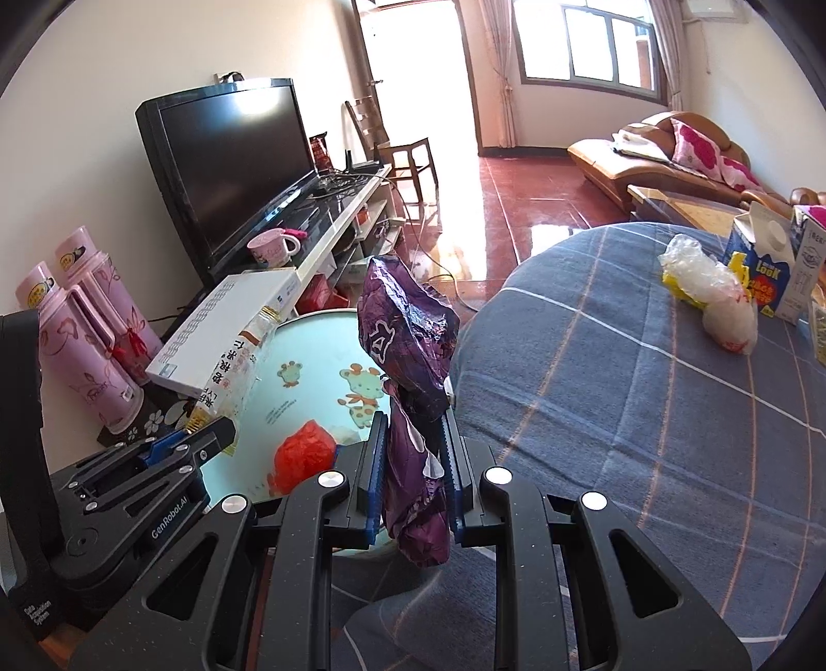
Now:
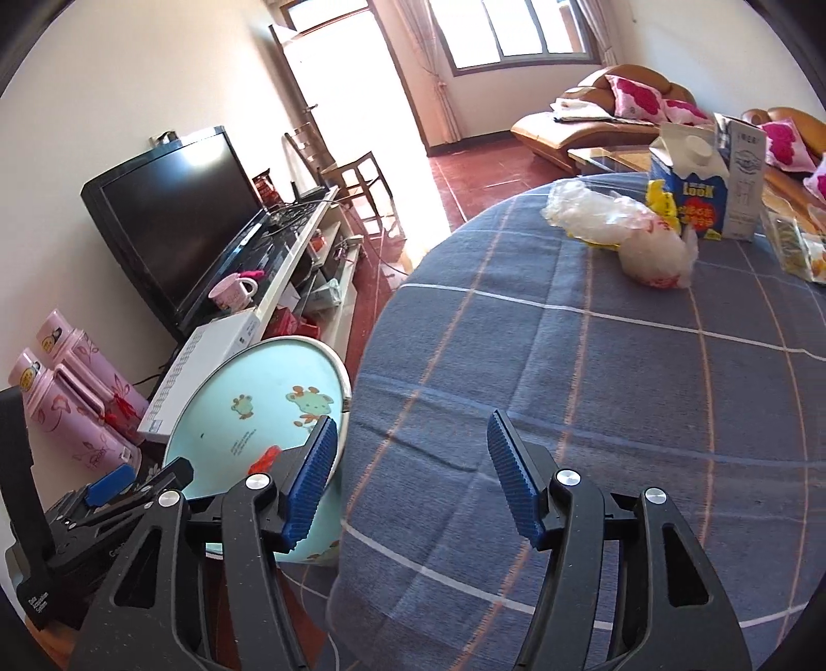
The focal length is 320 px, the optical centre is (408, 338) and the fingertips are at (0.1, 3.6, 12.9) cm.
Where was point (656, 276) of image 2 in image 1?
[730, 339]
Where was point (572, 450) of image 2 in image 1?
[662, 478]
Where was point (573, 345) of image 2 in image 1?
[664, 385]
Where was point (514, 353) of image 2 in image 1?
[619, 382]
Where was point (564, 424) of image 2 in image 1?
[657, 455]
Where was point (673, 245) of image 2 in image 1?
[748, 316]
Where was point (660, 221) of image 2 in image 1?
[744, 293]
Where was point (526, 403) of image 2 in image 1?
[629, 431]
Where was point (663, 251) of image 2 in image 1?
[741, 319]
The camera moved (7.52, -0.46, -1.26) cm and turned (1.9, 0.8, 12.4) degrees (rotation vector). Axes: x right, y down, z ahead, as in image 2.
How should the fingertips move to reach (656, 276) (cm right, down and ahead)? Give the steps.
Same point in image 1: (730, 339)
Lens distortion: too large to triangulate
Estimated depth ≈ 17.5 cm
Right of the camera ≈ 17.9 cm
Down from the camera ≈ -4.5 cm
From the fingertips = (right, down, depth) - fingertips = (17.9, -4.5, 17.5) - (0.1, 3.6, 12.9) = (17.8, -8.1, 4.6) cm
Between the fingers? no
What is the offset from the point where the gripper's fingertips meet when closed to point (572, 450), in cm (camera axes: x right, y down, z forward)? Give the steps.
Same point in image 1: (662, 478)
Lens distortion: too large to triangulate
Estimated depth ≈ 13.7 cm
Right of the camera ≈ 8.2 cm
Down from the camera ≈ 5.5 cm
From the fingertips = (right, down, depth) - fingertips = (8.2, 5.5, 13.7) - (0.1, 3.6, 12.9) = (8.1, 1.9, 0.8) cm
Between the fingers? no
